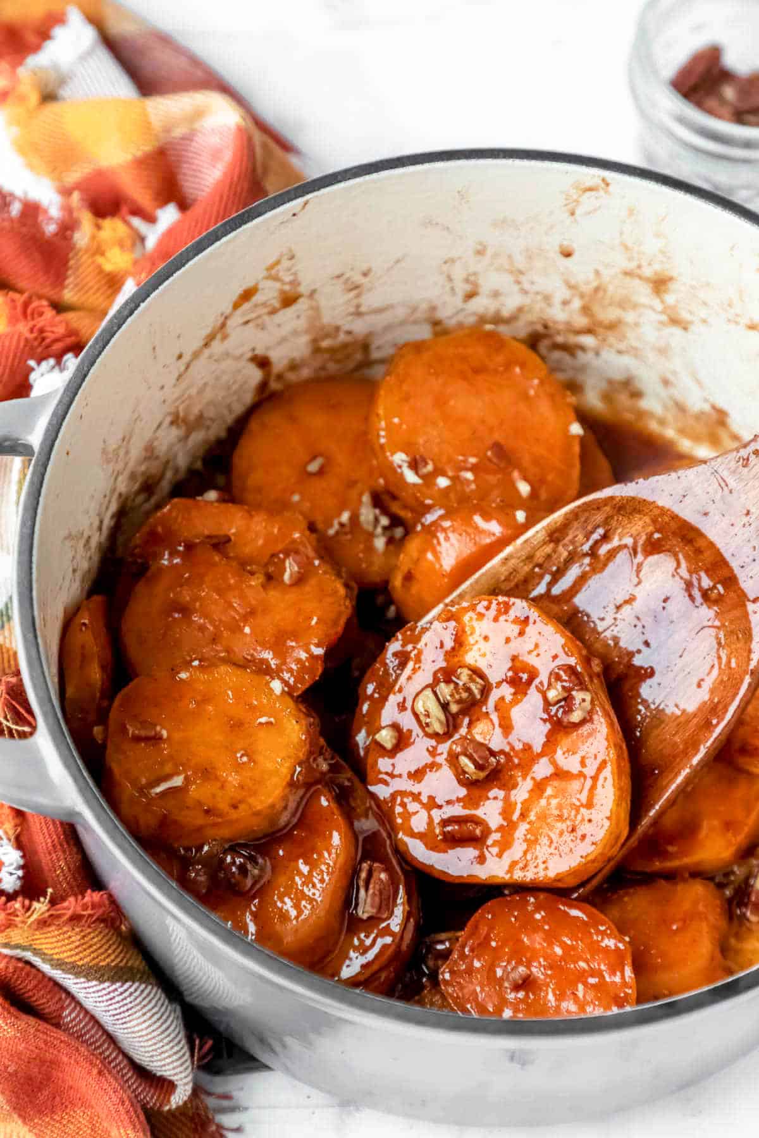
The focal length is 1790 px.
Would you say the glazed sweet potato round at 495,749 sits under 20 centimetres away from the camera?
No.

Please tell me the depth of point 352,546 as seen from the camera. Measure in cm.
Maybe 43.9 centimetres.

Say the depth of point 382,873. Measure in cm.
It's about 38.2 centimetres away.

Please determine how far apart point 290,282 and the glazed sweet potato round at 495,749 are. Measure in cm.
Around 12.2 centimetres, point to point.

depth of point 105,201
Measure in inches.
Approximately 18.8 inches.

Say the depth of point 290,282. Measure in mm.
Close to 423 millimetres.

